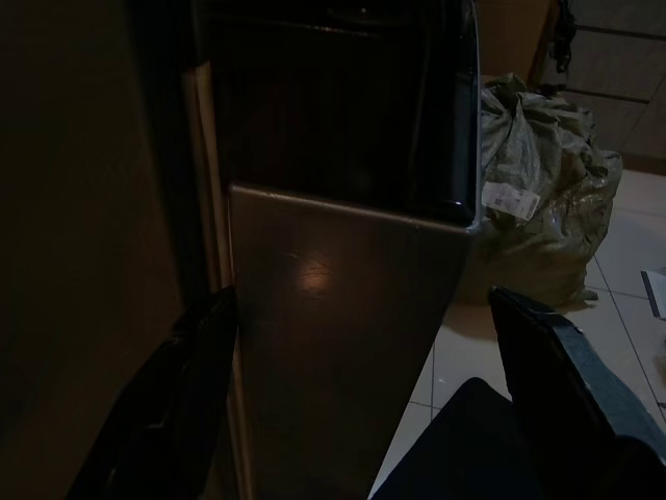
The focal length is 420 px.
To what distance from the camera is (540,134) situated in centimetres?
105.5

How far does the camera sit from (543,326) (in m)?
0.085

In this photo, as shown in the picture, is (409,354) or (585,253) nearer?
(409,354)

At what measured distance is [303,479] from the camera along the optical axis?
0.176 meters

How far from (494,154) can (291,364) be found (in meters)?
1.047

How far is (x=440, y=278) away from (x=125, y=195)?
0.073m

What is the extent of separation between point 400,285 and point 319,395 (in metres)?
0.054

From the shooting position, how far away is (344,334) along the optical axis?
0.359 feet

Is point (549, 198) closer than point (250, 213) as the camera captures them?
No

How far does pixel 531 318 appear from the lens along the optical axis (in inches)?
3.57

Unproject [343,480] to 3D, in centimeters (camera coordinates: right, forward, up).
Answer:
(0.3, 16.9, -9.1)

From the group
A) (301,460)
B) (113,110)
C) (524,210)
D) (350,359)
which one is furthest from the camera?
(524,210)

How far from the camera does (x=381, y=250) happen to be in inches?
3.55

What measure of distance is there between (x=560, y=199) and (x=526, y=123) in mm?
218

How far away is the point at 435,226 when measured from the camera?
0.084 m

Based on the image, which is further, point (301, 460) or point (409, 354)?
point (301, 460)

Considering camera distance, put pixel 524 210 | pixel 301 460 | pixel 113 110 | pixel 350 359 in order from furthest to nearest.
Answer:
pixel 524 210
pixel 301 460
pixel 350 359
pixel 113 110

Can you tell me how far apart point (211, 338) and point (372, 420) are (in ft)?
0.220

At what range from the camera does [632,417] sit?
0.217 ft

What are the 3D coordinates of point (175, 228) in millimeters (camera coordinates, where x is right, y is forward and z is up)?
(-39, 101, 6)

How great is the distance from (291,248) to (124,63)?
0.156 ft

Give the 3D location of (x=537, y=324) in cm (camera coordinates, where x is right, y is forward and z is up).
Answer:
(4.2, 8.7, -1.5)

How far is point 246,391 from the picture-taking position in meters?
0.134
